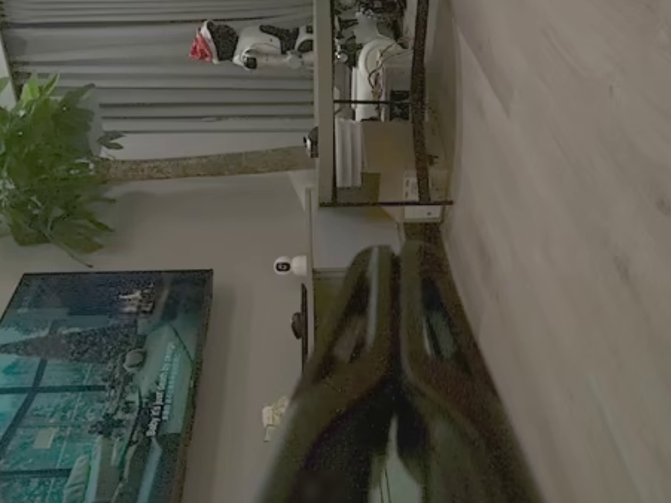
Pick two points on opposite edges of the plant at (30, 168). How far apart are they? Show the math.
Physical span ≈ 76.2 cm
Endpoints: (21, 244), (42, 76)
Span in pixels = √((42 - 21)² + (244 - 76)²) = 169 px
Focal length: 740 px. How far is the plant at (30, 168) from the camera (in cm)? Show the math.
Depth = focal length × physical span / span in pixels = 740 × 76.2 / 169 = 333.7 cm
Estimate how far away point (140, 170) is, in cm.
318.3
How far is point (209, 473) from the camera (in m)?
2.235
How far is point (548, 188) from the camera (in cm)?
147.2
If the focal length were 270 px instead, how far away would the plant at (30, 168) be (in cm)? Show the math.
Depth = focal length × physical span / span in pixels = 270 × 76.2 / 169 = 121.7 cm
